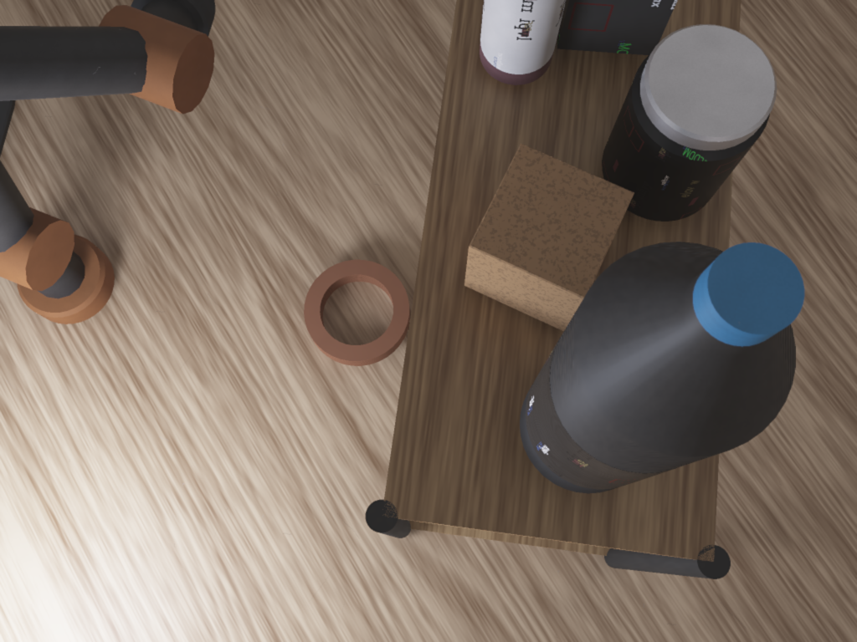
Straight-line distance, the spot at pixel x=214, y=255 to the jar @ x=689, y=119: fifty-eight centimetres.
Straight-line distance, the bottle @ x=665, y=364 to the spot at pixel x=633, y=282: four centimetres.
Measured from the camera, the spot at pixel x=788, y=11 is one hundred centimetres away.
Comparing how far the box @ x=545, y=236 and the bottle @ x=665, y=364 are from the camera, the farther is the box.
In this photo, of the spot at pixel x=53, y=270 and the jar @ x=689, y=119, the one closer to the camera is the jar @ x=689, y=119.
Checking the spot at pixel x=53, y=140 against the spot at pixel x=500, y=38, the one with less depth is the spot at pixel x=500, y=38.
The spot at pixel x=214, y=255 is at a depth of ninety-three centimetres.
